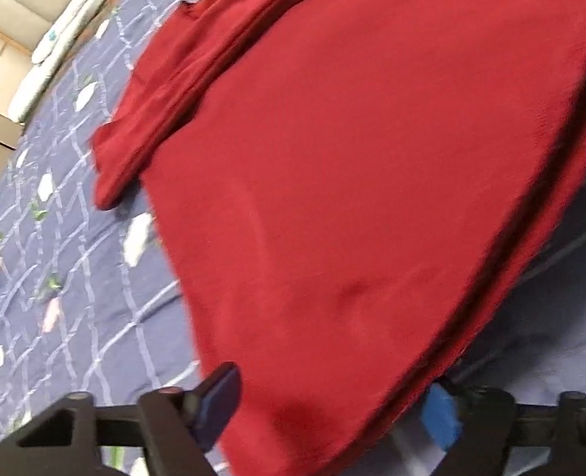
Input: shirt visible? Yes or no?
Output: yes
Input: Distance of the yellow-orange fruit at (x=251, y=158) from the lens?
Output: no yellow-orange fruit visible
